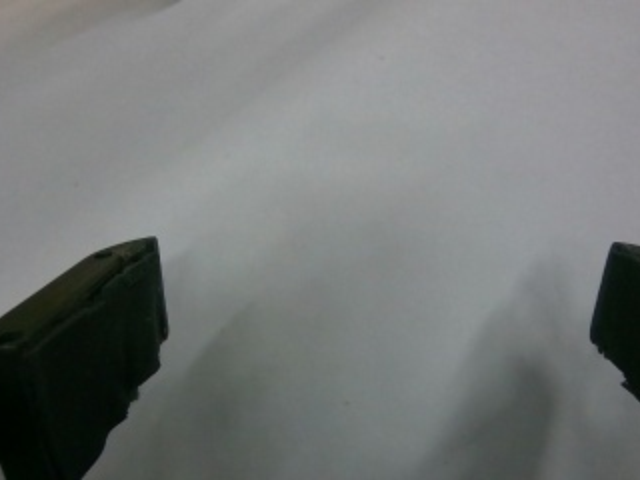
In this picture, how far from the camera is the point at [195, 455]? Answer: 3.9 in
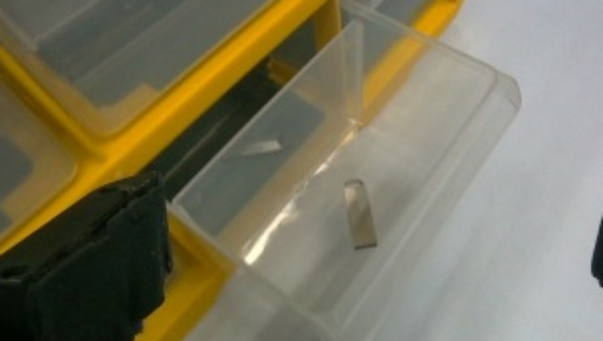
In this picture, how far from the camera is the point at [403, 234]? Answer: 5.2 in
